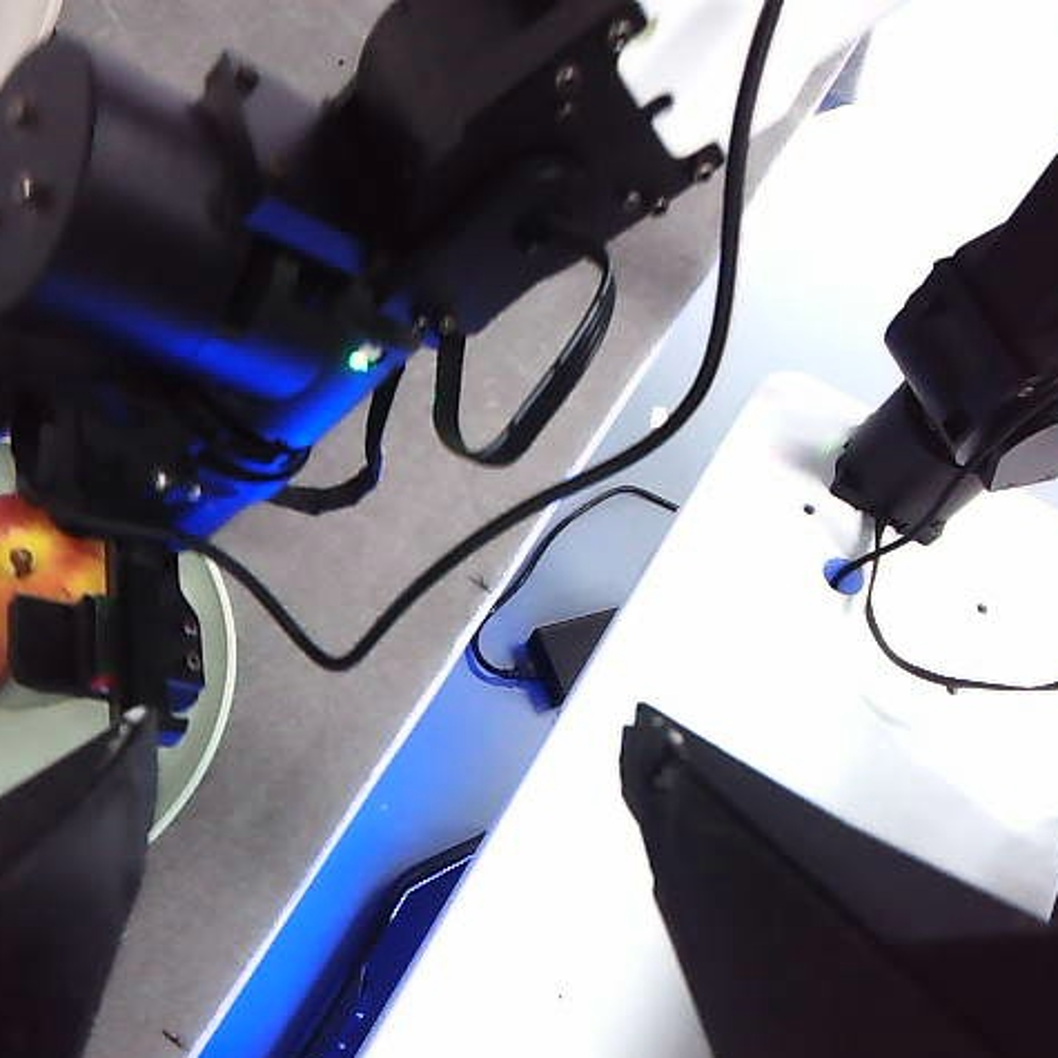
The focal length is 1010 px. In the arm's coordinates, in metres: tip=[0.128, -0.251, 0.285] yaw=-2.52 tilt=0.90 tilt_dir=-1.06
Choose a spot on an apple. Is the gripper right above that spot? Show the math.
Apple: pixel (7, 551)
Spot straight below the gripper: (294, 999)
Error right in the picture ≈ -0.105 m
Error up in the picture ≈ 0.126 m
Picture right, in the arm's axes = (cos(yaw), sin(yaw)) = (cos(-2.52), sin(-2.52)) = (-0.813, -0.582)
Picture up, in the arm's axes = (-sin(yaw), cos(yaw)) = (0.582, -0.813)
Move = error right × picture right + error up × picture up = -0.105 × (-0.813, -0.582) + 0.126 × (0.582, -0.813) = (0.159, -0.041) m
New position = tip + move = (0.128, -0.251) + (0.159, -0.041) = (0.287, -0.292) m
Distance to move = √(0.159² + (-0.041)²) = 0.164 m
Lined up (within 0.02 m)? 0.164 ≥ 0.02, so no
